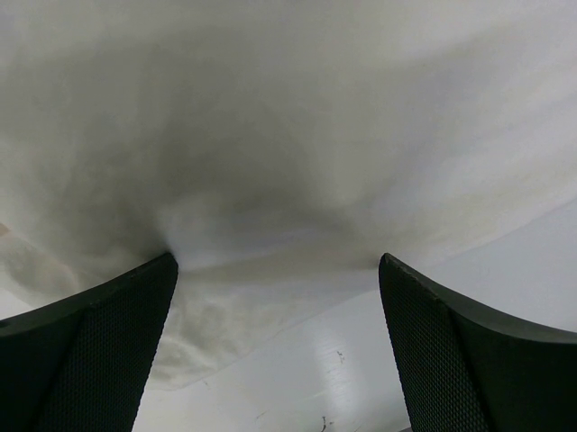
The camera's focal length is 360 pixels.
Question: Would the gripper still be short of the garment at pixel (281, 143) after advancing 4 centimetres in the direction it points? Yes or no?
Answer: no

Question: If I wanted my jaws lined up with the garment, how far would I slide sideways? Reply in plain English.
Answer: Estimate: 0.4 centimetres right.

